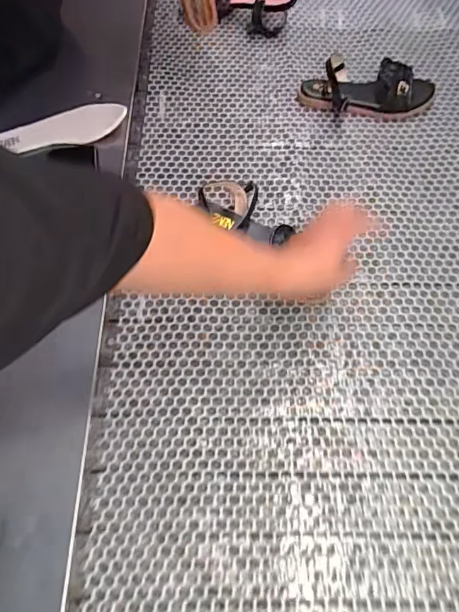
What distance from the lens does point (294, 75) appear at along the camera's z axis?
2.923 feet

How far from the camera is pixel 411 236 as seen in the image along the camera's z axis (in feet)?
2.39

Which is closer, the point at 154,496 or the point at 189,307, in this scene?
the point at 154,496

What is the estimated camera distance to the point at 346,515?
0.55m

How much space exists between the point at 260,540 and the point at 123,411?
22.2 centimetres

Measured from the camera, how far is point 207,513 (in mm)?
546

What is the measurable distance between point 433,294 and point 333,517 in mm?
335

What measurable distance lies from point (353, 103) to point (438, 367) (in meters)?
0.48

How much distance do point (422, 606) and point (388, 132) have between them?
689 mm

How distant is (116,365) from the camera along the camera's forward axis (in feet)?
2.07

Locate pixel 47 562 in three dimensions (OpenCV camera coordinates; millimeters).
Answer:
(-193, 273, 511)

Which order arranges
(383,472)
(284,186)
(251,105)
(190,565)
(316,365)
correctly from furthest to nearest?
(251,105), (284,186), (316,365), (383,472), (190,565)

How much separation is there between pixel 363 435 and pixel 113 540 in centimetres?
31.7

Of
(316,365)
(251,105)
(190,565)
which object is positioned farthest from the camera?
(251,105)

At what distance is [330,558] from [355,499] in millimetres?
71

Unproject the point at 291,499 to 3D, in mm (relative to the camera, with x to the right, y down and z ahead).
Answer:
(72, 226, 561)

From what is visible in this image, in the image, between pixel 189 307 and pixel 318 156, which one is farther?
pixel 318 156

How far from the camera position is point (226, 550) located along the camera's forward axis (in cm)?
53.0

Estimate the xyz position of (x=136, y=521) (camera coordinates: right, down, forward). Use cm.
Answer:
(-10.5, 24.4, 54.3)

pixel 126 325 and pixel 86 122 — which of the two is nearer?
pixel 126 325

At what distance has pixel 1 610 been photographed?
1.622 ft

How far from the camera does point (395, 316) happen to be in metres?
0.67

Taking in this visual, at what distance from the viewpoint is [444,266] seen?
2.302ft
